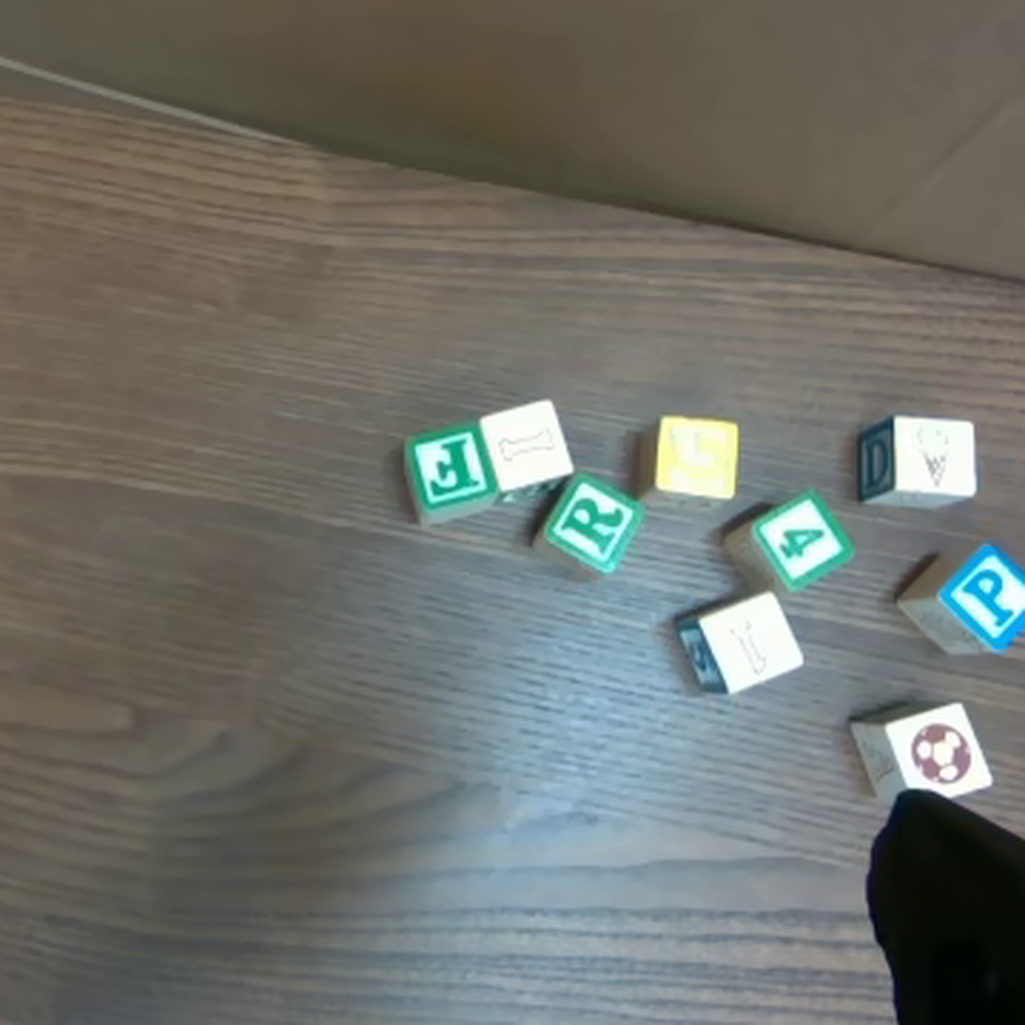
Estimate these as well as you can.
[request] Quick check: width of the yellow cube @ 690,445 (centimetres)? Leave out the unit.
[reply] 3.4
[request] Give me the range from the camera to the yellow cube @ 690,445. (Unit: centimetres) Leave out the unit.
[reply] 35.5
